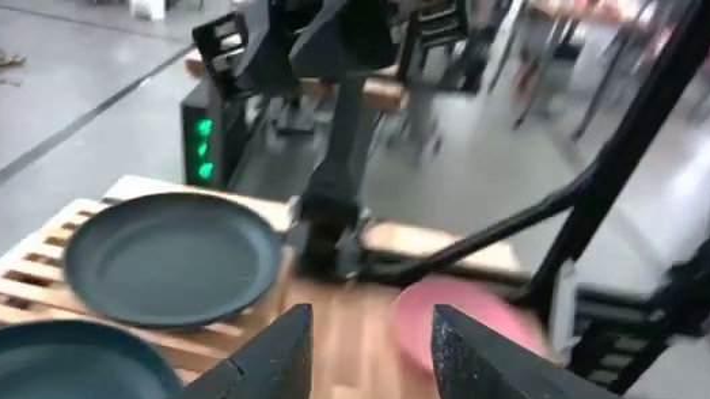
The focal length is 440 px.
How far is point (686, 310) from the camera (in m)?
0.698
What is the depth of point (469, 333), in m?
0.086
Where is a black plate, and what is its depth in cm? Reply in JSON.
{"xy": [174, 257], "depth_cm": 42.5}
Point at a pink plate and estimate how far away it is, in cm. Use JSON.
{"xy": [439, 291], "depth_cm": 70.3}
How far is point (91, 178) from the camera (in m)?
2.473
